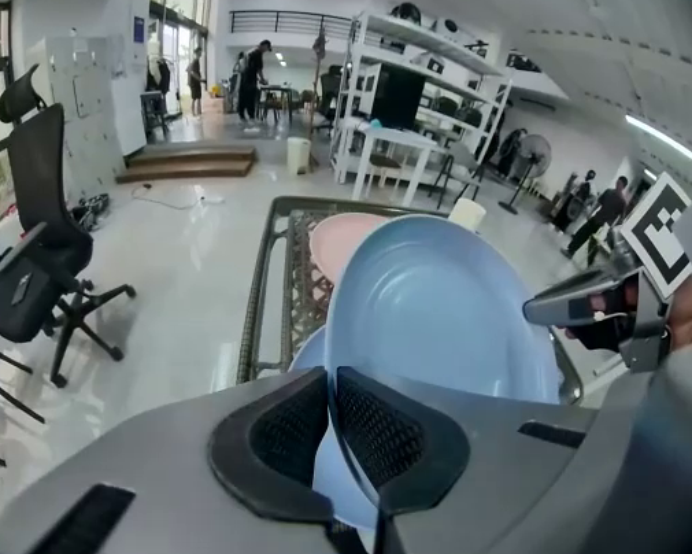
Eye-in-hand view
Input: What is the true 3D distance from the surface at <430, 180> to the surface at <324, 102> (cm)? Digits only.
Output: 204.3
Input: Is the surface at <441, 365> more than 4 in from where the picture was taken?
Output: Yes
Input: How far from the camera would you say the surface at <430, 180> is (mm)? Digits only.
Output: 2592
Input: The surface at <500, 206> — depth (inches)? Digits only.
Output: 123.6
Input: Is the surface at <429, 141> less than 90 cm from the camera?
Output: No
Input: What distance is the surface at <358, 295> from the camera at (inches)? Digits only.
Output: 5.8
